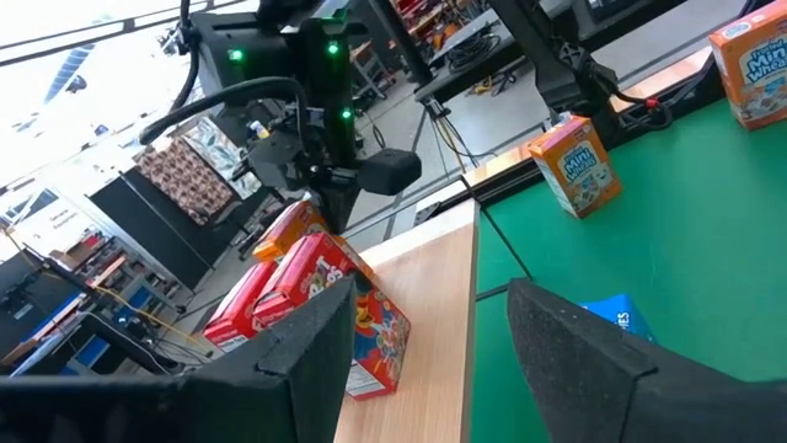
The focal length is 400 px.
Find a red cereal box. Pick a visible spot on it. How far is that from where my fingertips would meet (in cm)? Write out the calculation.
Where the fingertips would meet: pixel (433, 295), depth ≈ 11.0 cm
Red cereal box: pixel (230, 327), depth ≈ 30.4 cm
Forward = object depth - fingertip depth = 30.4 - 11.0 = 19.4 cm
Right of the fingertips ≈ -13.8 cm
Down from the fingertips ≈ 6.0 cm
Straight-line distance = sqrt(forward^2 + right^2 + down^2) = sqrt(19.4^2 + (-13.8)^2 + 6.0^2) = 24.6 cm
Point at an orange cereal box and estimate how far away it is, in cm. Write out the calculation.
Position in the image: (299, 222)
Edges: (254, 251), (318, 211)
Span in the image = sqrt((318 - 254)^2 + (251 - 211)^2) = 75 px
Real span ≈ 8.0 cm
Depth = focal length * real span / span in the image = 400 * 8.0 / 75 = 42.7 cm
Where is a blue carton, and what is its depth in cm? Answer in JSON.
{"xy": [616, 309], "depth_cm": 27.2}
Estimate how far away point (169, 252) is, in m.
5.093
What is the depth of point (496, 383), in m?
0.442
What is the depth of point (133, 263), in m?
4.864
